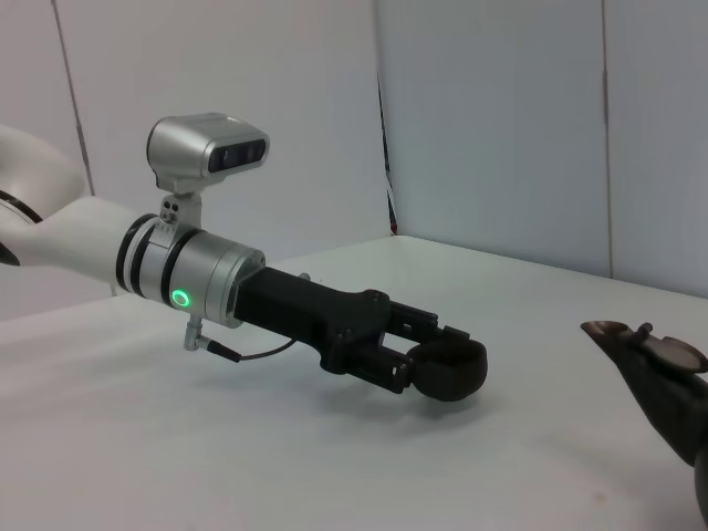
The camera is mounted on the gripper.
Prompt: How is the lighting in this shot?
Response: Soft and fairly even

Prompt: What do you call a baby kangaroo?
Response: A joey

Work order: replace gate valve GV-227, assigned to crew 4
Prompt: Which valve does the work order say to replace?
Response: GV-227

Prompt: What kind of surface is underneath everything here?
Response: A plain white tabletop

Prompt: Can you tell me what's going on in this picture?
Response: A white and silver robot arm with a camera mounted on it reaches over a pale surface with a black gripper holding a dark rounded object, while another dark object shows at the right edge.

Prompt: camera to the point at <653, 370> distance pls
Don't use digits.
Response: twenty-nine centimetres

